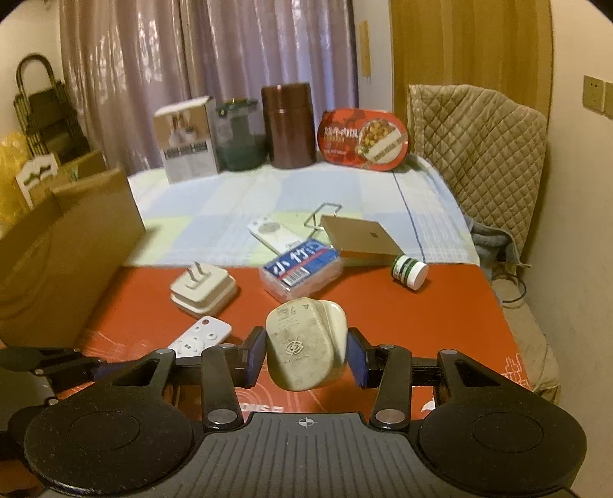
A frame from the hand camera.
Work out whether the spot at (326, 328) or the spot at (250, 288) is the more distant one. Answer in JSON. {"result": "spot at (250, 288)"}
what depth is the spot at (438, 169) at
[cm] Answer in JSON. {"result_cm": 61.4}
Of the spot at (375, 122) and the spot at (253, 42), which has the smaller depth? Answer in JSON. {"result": "spot at (375, 122)"}
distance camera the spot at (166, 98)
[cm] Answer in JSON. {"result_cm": 130.7}
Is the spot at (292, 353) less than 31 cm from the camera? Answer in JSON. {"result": true}
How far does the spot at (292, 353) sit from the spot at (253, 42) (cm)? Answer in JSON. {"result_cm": 156.1}
